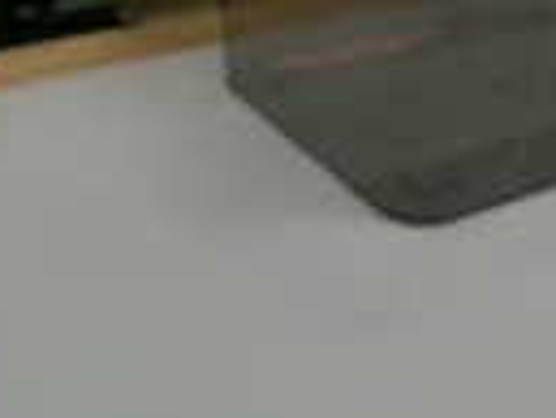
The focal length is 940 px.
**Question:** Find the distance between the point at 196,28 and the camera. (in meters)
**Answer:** 0.524 meters.

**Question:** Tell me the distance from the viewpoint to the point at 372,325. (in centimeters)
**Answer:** 29.8 centimeters.

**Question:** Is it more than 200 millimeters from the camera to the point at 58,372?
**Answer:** Yep.

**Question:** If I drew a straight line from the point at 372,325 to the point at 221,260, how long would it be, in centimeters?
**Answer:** 6.3 centimeters.

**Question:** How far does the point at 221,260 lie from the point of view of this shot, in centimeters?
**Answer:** 33.1 centimeters.

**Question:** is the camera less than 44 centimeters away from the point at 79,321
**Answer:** Yep.

